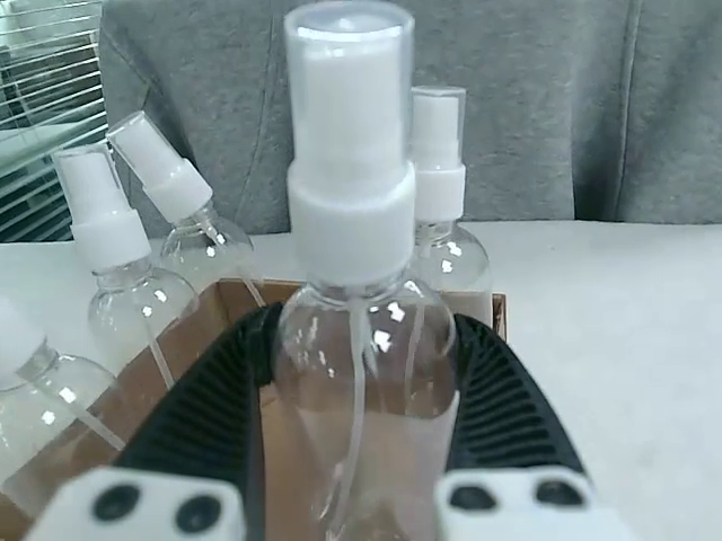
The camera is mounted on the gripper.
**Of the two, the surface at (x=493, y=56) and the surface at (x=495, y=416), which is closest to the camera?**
surface at (x=495, y=416)

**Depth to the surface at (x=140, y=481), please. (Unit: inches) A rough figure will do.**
3

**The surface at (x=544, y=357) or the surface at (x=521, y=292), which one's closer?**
surface at (x=544, y=357)

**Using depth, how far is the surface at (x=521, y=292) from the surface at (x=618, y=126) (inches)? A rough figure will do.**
5

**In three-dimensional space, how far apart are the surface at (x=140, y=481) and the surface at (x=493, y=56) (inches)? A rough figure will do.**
13

